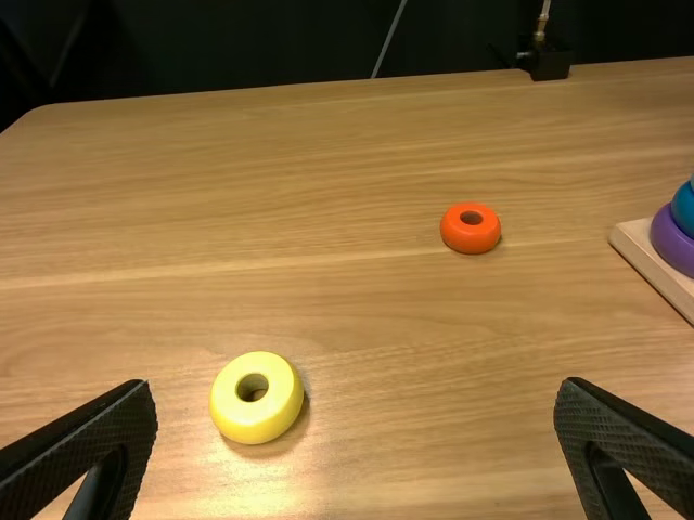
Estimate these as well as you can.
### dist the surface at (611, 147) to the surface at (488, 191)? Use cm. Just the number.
15.0

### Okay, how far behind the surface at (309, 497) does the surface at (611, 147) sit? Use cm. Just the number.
21.5

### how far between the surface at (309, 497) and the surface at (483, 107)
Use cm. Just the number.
44.4

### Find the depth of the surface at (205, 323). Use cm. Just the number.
27.5

